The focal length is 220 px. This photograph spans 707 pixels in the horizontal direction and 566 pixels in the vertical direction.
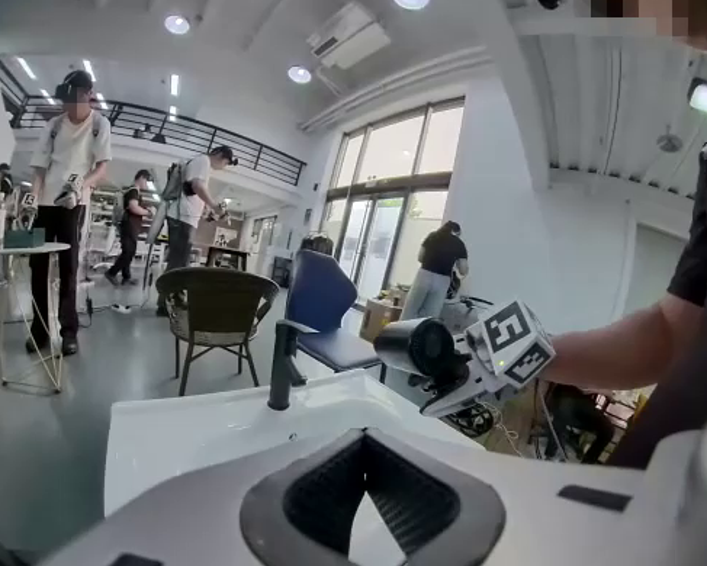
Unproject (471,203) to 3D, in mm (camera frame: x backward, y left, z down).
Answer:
(-2680, -1543, -1086)

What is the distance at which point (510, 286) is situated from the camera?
2210 millimetres

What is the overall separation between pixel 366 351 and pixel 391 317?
167.6 cm

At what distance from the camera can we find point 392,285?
3.84 m

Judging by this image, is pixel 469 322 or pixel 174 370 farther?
pixel 469 322

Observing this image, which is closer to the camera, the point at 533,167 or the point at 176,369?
the point at 176,369

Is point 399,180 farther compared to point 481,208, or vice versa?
point 399,180

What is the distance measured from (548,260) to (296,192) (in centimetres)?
566.7

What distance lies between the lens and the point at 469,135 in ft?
9.08

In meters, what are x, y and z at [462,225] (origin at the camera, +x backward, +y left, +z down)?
(-2.736, -1.432, -0.789)

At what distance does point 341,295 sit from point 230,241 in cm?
570.3

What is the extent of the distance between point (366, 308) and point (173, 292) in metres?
2.38

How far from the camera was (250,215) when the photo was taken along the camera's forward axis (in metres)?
5.98

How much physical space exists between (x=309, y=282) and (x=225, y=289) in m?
0.38

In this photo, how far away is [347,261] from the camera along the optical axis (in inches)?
185.15

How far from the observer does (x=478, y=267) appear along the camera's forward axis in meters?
2.52

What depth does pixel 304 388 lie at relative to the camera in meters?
0.47

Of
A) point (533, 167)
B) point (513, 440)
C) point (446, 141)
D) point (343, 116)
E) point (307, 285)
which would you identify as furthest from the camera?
point (343, 116)

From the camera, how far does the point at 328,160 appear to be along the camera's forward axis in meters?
5.14

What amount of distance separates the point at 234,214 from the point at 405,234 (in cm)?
471.4

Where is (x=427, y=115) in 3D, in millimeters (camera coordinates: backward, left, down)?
(-3636, -1371, -3248)

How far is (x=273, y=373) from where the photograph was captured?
37.2cm

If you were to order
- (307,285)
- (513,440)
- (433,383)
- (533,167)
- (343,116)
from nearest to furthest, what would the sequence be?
1. (433,383)
2. (307,285)
3. (513,440)
4. (533,167)
5. (343,116)
